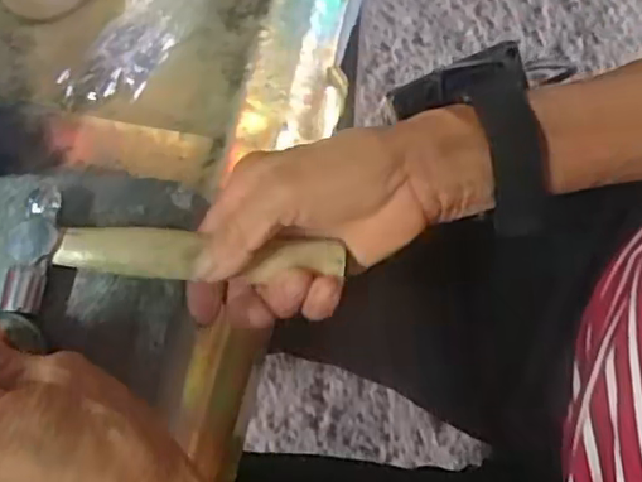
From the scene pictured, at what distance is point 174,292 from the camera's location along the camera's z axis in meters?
0.350

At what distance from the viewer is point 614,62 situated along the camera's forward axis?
3.590 ft

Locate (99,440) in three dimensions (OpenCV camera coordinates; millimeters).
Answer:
(-71, 63, 242)

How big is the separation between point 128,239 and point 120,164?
10.6cm

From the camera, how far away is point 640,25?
1.107 meters

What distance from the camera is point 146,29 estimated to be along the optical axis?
18.06 inches

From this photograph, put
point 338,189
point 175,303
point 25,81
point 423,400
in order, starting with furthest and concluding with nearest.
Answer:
1. point 423,400
2. point 25,81
3. point 175,303
4. point 338,189

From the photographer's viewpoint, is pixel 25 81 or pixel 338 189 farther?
pixel 25 81

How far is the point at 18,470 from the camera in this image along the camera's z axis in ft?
0.762

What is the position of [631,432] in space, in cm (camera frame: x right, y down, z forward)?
(12.0, 7.4, 30.2)

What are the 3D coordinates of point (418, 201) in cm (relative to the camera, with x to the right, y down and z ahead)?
(4.1, -1.7, 32.0)

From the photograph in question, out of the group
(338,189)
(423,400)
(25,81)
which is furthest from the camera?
(423,400)

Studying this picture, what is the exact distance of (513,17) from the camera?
1148mm

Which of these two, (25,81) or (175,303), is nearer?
(175,303)

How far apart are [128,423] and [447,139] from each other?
167 mm

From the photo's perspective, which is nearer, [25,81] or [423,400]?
[25,81]

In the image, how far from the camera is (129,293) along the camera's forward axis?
34.7 cm

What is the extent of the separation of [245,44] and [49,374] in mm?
274

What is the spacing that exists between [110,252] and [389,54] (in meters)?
0.854

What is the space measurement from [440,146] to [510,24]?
3.007ft

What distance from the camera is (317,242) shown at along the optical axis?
0.339 meters

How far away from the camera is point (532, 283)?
50.2cm

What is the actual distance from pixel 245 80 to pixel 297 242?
0.515 feet
